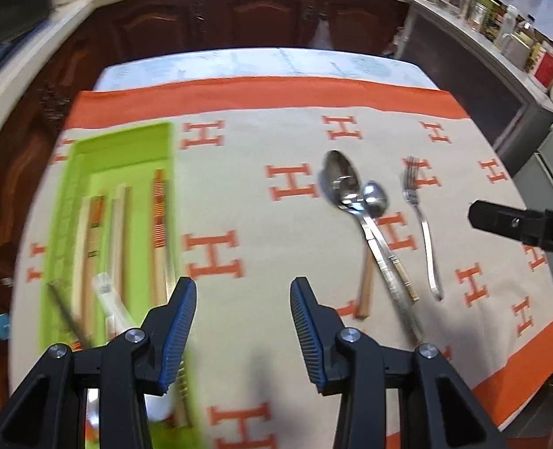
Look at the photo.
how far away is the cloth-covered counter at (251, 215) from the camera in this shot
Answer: about 0.25 metres
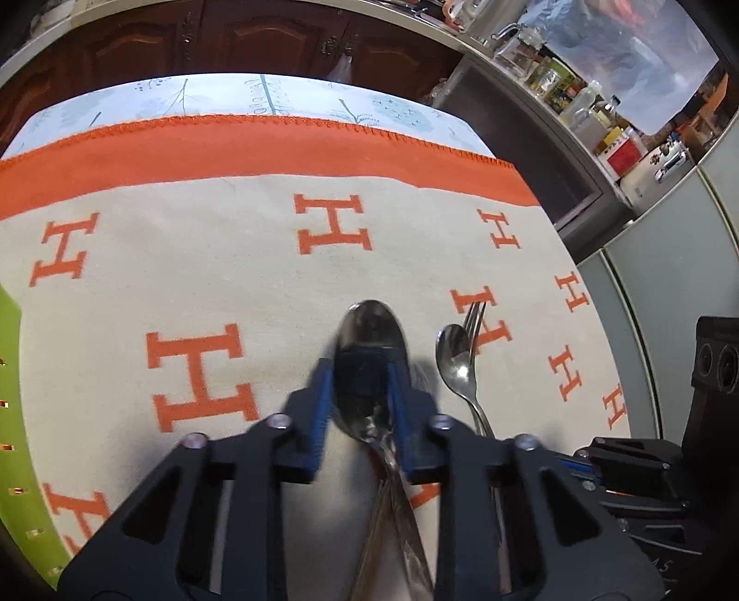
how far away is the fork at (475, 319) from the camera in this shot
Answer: about 0.17 metres
